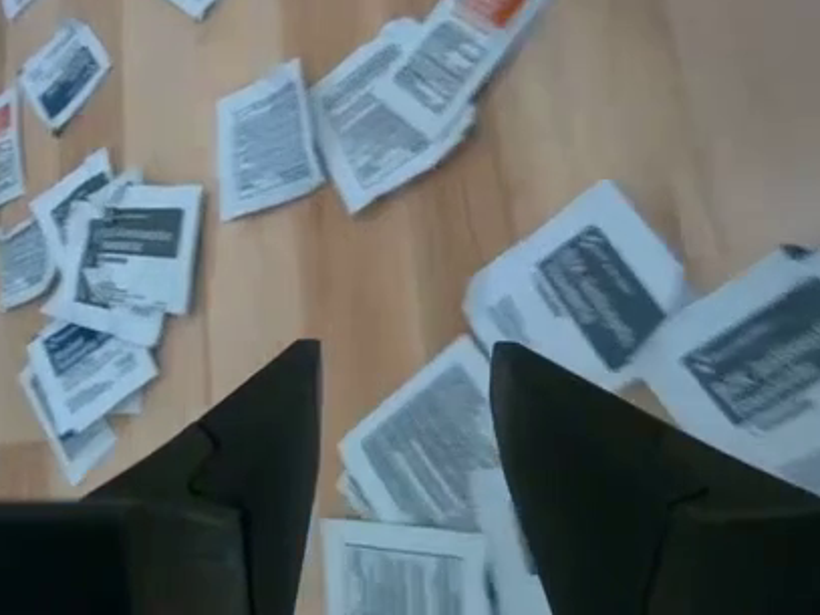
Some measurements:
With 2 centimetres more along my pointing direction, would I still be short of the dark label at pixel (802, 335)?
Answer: Yes.
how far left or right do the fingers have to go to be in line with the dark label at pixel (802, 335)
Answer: 98 millimetres right.
